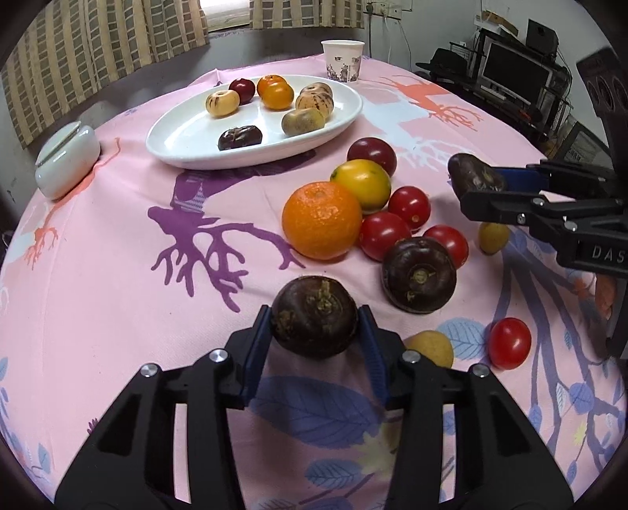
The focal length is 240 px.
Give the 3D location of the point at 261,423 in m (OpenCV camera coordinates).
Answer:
(-0.025, 0.085, 0.092)

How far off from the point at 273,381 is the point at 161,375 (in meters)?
0.059

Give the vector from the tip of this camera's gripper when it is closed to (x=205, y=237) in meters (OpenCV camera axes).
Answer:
(-0.070, -0.042, 0.015)

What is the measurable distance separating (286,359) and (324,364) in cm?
1.9

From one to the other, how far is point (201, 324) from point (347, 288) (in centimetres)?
8.7

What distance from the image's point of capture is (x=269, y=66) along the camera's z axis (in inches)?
16.81

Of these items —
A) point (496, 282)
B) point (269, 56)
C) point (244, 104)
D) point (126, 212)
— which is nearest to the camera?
point (496, 282)

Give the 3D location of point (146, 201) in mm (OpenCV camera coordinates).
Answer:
(-149, -42, 174)

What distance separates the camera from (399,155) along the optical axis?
0.713 ft

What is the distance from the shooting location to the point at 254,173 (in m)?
0.196

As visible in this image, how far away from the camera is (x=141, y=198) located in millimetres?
178

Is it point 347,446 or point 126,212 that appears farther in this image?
point 126,212

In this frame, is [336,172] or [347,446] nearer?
[347,446]

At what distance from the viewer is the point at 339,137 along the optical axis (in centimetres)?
23.4

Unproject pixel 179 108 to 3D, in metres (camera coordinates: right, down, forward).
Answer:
(-0.188, -0.197, 0.258)

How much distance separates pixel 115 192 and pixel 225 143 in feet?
0.455

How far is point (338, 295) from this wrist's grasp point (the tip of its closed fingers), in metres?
0.029

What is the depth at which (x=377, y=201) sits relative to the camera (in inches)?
5.94

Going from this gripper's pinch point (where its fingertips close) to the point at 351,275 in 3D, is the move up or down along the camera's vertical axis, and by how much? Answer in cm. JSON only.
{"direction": "up", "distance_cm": 1.9}

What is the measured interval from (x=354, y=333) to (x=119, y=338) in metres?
0.147

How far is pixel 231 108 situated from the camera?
26.5 cm

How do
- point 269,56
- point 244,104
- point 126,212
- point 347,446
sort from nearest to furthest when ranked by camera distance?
point 347,446, point 126,212, point 244,104, point 269,56

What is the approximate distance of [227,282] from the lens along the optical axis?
135 mm

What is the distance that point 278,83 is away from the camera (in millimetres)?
253

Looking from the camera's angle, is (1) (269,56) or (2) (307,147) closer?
(2) (307,147)

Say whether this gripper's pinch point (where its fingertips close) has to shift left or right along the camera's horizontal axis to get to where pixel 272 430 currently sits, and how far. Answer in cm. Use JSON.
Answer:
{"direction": "left", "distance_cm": 1.9}

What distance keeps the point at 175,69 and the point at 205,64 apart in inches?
4.83
